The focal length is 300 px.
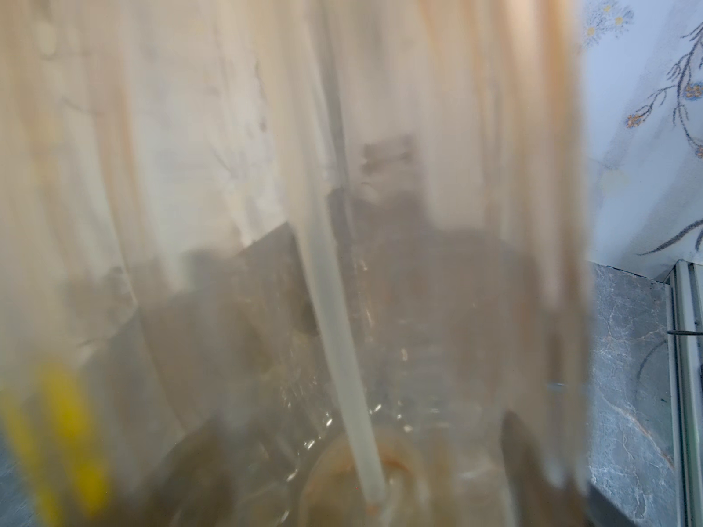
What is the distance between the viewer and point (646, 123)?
0.420 metres

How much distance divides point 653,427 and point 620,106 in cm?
41.7

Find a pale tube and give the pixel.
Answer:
[336, 320]

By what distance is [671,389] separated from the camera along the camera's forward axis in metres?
0.335

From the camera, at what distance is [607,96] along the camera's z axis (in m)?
0.429

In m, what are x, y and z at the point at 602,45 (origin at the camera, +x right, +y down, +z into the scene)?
(0.364, -0.298, 0.407)

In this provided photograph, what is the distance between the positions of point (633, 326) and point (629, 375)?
0.297 ft

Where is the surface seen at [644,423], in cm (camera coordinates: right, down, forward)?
(32.3, 16.5, 31.1)

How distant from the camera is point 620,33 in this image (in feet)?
1.285

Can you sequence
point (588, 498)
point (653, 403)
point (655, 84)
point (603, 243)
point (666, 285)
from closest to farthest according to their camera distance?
point (588, 498) < point (653, 403) < point (655, 84) < point (666, 285) < point (603, 243)

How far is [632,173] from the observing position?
457 millimetres

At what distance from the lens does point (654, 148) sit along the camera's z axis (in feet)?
1.407

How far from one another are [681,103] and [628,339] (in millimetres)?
321

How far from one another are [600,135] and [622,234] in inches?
6.87

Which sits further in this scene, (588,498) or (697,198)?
(697,198)

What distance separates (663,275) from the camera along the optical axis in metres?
0.505

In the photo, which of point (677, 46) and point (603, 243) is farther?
point (603, 243)

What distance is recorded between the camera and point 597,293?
1.481 feet
